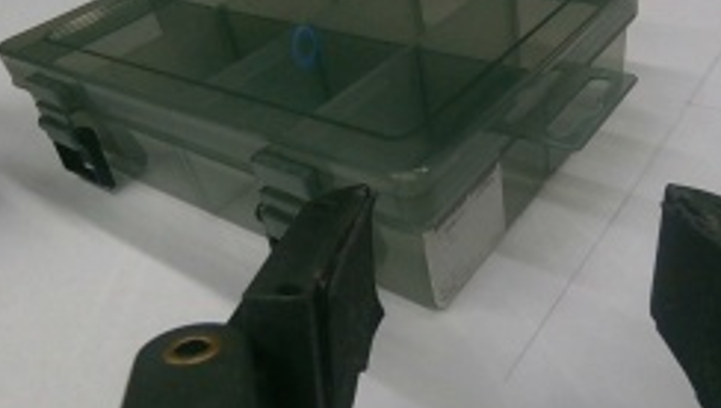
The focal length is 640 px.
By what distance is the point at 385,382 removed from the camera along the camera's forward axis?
0.16 metres

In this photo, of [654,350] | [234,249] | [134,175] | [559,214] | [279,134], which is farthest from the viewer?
[134,175]

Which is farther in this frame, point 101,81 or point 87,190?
point 87,190

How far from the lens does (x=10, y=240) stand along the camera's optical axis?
0.25 m

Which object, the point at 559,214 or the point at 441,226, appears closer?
the point at 441,226

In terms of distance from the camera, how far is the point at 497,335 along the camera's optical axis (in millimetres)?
163

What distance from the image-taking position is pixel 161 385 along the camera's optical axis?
0.224ft

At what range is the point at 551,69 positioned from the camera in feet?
0.58

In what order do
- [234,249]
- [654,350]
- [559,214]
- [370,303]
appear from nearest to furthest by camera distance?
[370,303]
[654,350]
[559,214]
[234,249]

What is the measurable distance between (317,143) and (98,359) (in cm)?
8.9

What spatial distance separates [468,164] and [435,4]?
0.453 ft

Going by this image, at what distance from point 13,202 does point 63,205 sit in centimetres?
2.3

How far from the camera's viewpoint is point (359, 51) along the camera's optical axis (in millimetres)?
227

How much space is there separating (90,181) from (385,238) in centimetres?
14.4

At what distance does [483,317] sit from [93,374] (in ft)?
0.35

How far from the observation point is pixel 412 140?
0.512 ft

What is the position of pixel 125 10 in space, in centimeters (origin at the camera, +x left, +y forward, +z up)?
(9.3, 28.1, 7.8)

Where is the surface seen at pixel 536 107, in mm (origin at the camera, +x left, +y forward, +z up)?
(-49, 173, 27)

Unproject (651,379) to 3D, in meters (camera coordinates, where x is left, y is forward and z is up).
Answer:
(-0.069, 0.143, -0.042)

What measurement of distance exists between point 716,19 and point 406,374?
8.64 inches

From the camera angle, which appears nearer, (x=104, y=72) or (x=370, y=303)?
(x=370, y=303)

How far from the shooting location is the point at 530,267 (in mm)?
179

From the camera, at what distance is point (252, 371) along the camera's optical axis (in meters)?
0.07
